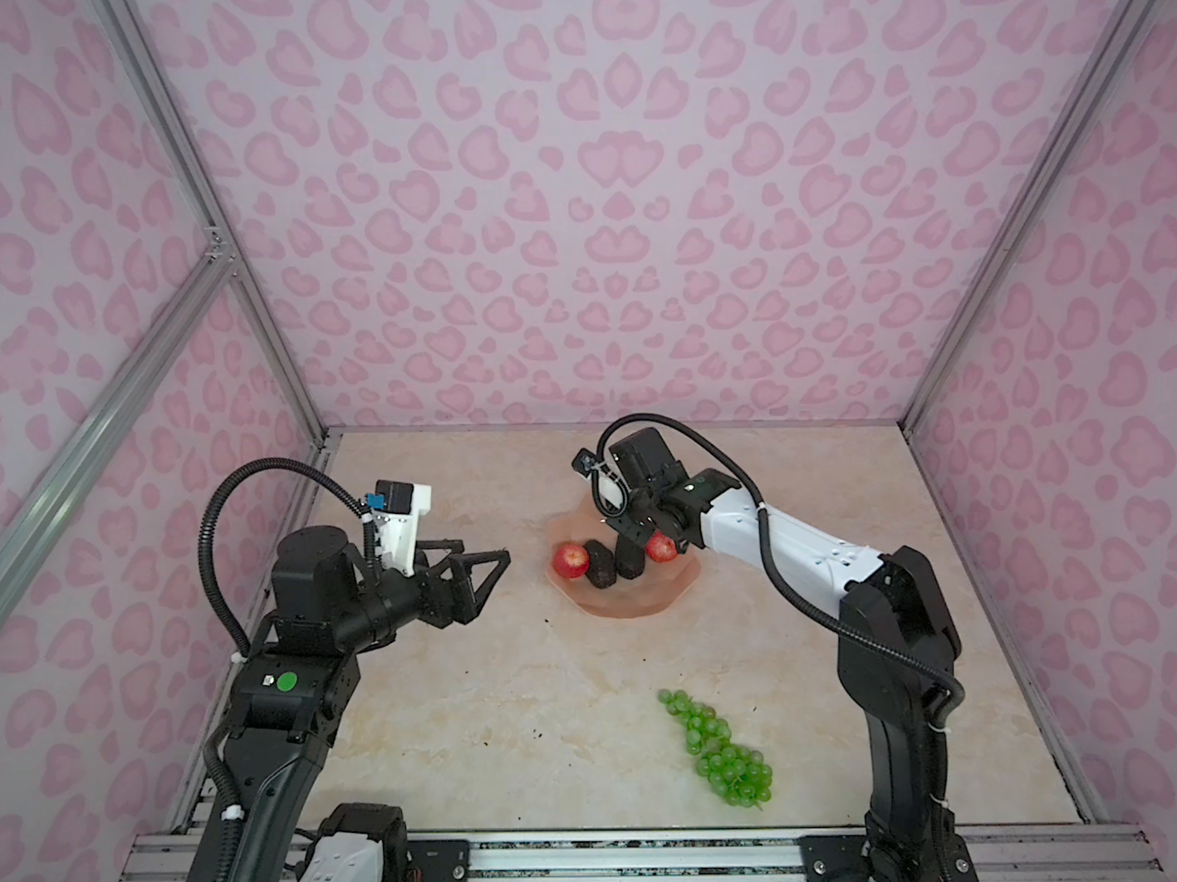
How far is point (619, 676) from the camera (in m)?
0.913
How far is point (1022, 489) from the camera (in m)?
0.978
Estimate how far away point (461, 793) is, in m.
0.814
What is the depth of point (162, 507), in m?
0.841
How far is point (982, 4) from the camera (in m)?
0.750
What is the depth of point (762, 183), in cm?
91.8
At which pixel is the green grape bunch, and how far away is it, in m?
(741, 775), 0.786 m
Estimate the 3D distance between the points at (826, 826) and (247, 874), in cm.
66.9
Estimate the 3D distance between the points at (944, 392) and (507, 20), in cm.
95.6
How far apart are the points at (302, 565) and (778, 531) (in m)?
0.427
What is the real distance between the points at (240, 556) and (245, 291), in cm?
43.0
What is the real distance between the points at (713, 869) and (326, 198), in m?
1.055
